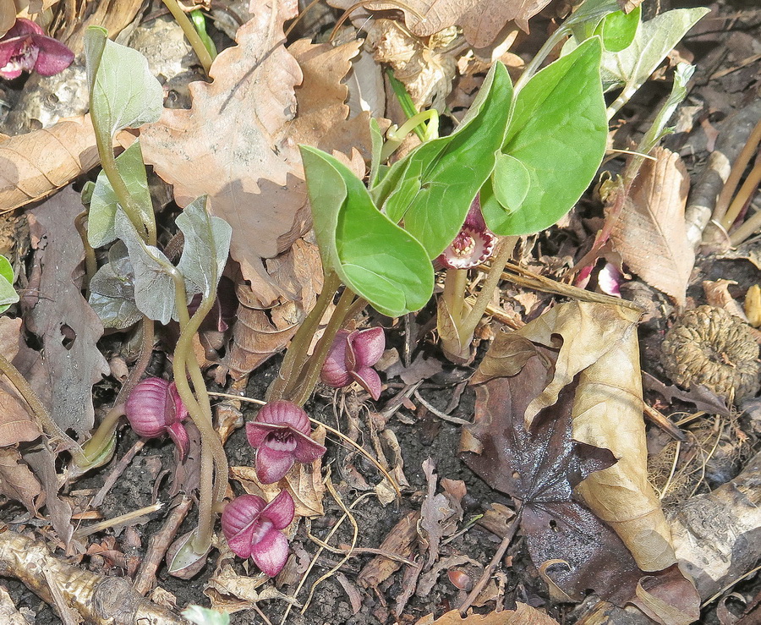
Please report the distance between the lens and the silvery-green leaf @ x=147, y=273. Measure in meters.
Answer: 0.27 meters
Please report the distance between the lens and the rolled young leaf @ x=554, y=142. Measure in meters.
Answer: 0.26 meters
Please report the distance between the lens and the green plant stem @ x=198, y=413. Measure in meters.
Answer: 0.27 meters
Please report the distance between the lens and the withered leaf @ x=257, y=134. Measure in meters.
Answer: 0.31 meters
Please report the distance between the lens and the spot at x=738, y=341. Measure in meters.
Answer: 0.34 meters
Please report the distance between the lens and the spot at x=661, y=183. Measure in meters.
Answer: 0.36 meters
